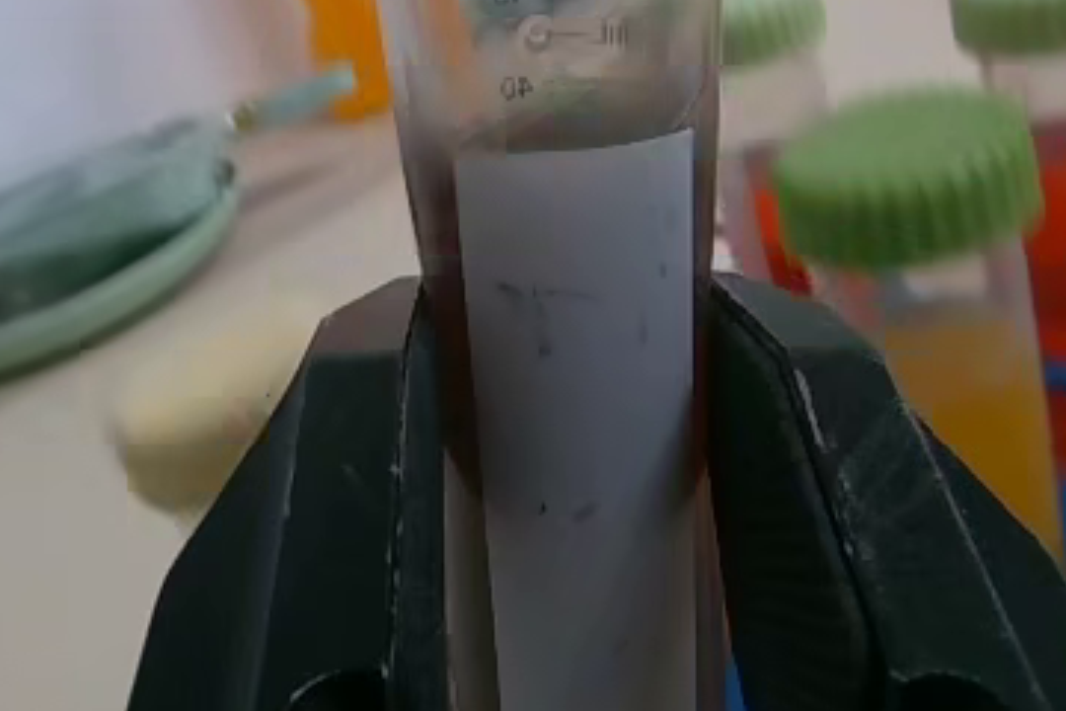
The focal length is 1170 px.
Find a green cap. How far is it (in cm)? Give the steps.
Location: (910, 176)
Edge pixels: (781, 198), (1035, 156)
Size in the image = √((1035 - 781)² + (198 - 156)²) = 257 px
True size ≈ 3.1 cm
Depth = focal length · true size / size in the image = 1170 · 3.1 / 257 = 14.1 cm
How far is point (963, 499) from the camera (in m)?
0.07
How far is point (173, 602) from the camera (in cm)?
6.5
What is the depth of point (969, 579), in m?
0.06
